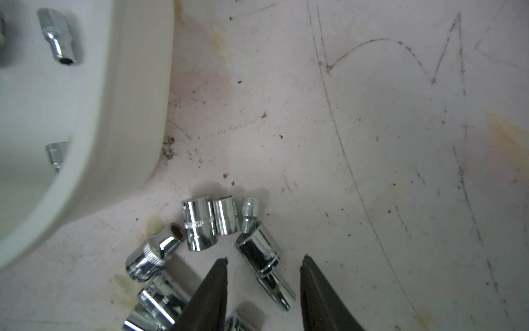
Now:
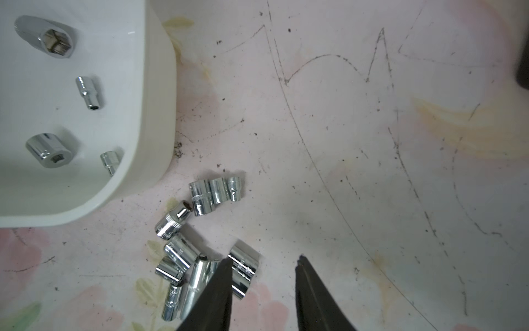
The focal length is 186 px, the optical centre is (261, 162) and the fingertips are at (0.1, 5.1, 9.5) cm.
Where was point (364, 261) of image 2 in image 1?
[408, 318]
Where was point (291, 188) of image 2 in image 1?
[323, 216]
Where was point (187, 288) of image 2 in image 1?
out of view
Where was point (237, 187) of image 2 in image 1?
[254, 213]
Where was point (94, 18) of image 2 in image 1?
out of view
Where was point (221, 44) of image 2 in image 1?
[241, 3]
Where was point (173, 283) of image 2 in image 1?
out of view
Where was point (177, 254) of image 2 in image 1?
[157, 305]
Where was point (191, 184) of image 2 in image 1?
[185, 203]
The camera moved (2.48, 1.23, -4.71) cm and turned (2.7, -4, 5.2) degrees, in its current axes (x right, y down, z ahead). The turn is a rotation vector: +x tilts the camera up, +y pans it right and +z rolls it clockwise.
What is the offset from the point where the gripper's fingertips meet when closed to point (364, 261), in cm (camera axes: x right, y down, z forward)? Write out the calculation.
Match in image 1: (408, 318)
Lens distortion: small
Without the rotation = (408, 318) rotated by (-2.7, 4, -5.2) degrees = (453, 328)
Disparity in x = 453 - 364 = 89 px
Pixels from centre = 453 - 261 = 192 px
Depth = (focal length * move right - pixels from centre * move ahead) / disparity = (186 * 2.48 - 192 * (-4.71)) / 89 = (461.28 - (-904.32)) / 89 = 1365.6 / 89 = 15.3 cm
Right of the camera: about 8.5 cm
Down from the camera: about 7.6 cm
Offset = (right, down, depth) - fingertips = (8.5, 7.6, 15.3) - (0.1, 5.1, 9.5) = (8.4, 2.5, 5.8) cm
Would the fingertips close on that exact spot? no
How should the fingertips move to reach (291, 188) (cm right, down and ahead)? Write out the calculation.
Match in image 1: (323, 216)
Lens distortion: small
Without the rotation = (323, 216) rotated by (-2.7, 4, -5.2) degrees = (344, 221)
Disparity in x = 344 - 291 = 53 px
Pixels from centre = 344 - 261 = 83 px
Depth = (focal length * move right - pixels from centre * move ahead) / disparity = (186 * 2.48 - 83 * (-4.71)) / 53 = (461.28 - (-390.93)) / 53 = 852.21 / 53 = 16.1 cm
Right of the camera: about 2.5 cm
Down from the camera: about 2.1 cm
Offset = (right, down, depth) - fingertips = (2.5, 2.1, 16.1) - (0.1, 5.1, 9.5) = (2.4, -3.0, 6.6) cm
Would the fingertips close on that exact spot? no
